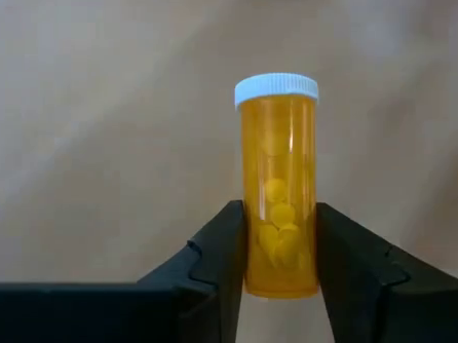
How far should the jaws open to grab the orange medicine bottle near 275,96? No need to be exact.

approx. 0.02 m

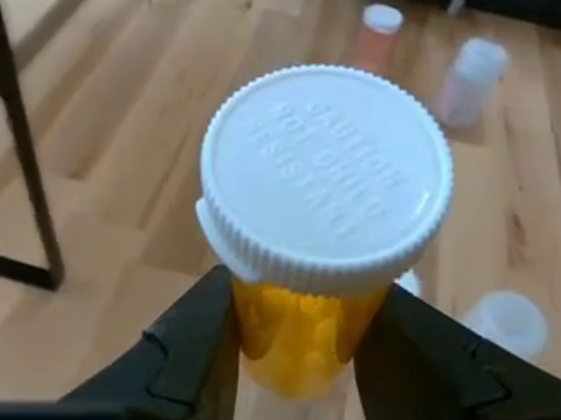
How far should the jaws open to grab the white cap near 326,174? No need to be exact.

approx. 0.03 m

